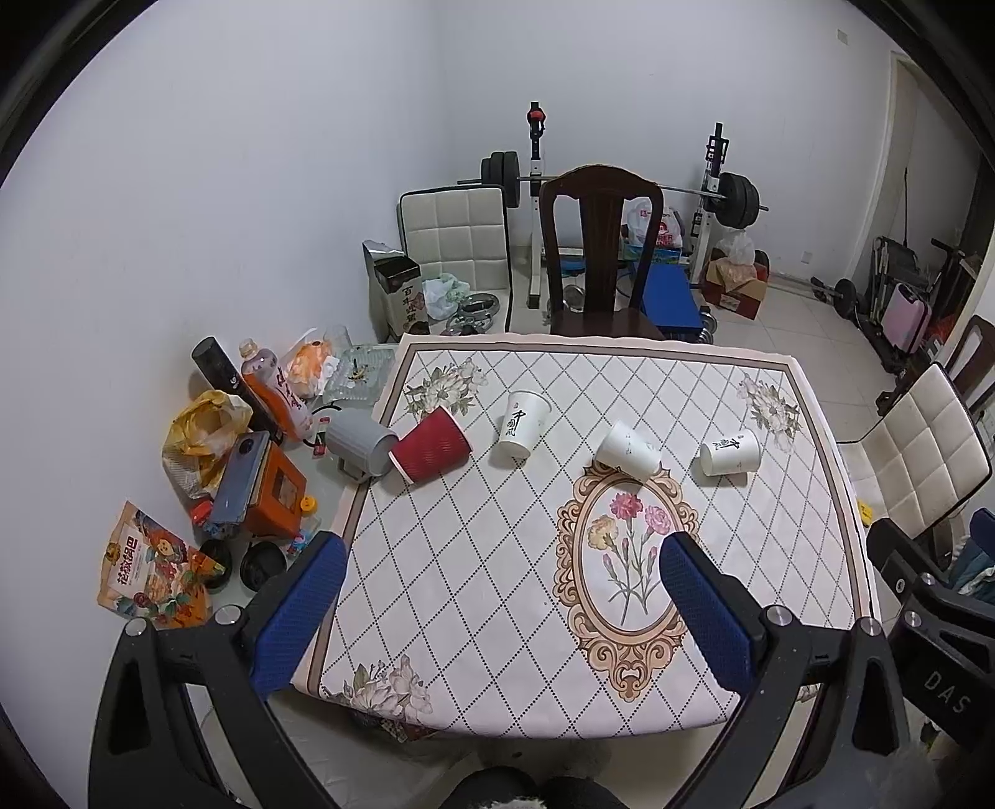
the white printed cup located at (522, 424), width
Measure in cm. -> 6.0 cm
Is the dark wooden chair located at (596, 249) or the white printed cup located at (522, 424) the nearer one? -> The white printed cup
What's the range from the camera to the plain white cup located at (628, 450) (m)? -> 0.520 m
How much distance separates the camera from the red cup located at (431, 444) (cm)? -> 54.5 cm
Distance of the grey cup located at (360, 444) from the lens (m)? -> 0.544 m
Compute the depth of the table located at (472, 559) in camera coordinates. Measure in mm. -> 499 mm
